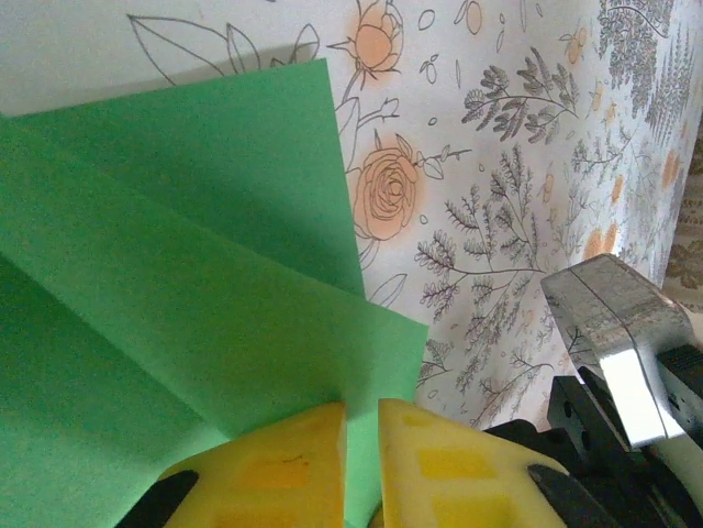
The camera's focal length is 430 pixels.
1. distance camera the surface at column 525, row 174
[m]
0.185 m
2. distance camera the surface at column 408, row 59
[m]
0.116 m
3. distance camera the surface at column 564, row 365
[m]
0.292 m
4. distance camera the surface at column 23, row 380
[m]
0.067 m
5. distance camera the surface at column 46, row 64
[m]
0.062 m
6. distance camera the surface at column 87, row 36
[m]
0.064 m
